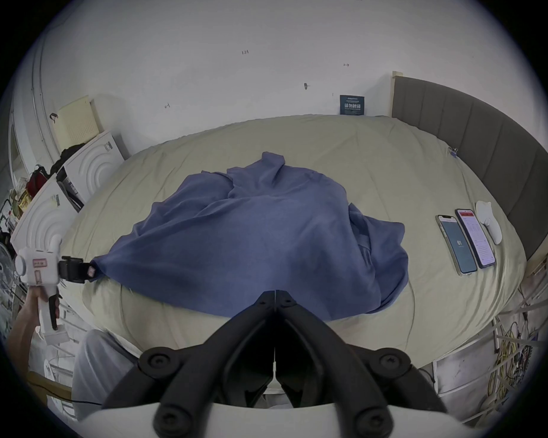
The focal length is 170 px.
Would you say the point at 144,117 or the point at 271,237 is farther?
the point at 144,117

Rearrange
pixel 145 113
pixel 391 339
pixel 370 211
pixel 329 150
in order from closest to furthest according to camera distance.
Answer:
pixel 391 339, pixel 370 211, pixel 329 150, pixel 145 113

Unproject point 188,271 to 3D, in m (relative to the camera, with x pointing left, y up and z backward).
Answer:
(0.134, -0.082, -0.233)

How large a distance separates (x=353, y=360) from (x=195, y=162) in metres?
0.65

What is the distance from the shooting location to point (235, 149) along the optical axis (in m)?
0.56

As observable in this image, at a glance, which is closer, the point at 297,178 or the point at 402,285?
the point at 402,285

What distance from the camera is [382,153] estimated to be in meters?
0.43

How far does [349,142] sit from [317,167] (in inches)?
8.51

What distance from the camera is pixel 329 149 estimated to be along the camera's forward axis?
475 millimetres

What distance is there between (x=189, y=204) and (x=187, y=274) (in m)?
0.17

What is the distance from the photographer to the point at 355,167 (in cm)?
39.1

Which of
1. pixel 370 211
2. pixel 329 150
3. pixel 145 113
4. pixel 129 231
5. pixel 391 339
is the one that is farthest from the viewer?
pixel 145 113

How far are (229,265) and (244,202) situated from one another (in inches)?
4.81

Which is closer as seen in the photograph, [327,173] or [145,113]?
[327,173]

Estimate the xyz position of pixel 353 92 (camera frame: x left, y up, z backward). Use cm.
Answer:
(-52.3, 83.4, -82.6)

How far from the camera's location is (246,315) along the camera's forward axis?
0.251 ft

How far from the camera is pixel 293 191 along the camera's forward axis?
322mm

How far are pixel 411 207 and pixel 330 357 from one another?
366 millimetres

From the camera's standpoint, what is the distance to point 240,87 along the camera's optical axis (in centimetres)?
85.2

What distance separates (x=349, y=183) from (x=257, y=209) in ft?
0.71

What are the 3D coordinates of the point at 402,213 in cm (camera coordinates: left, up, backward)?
(-25.7, 1.2, -27.5)

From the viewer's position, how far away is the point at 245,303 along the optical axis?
203 mm

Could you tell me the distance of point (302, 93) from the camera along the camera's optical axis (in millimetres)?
873
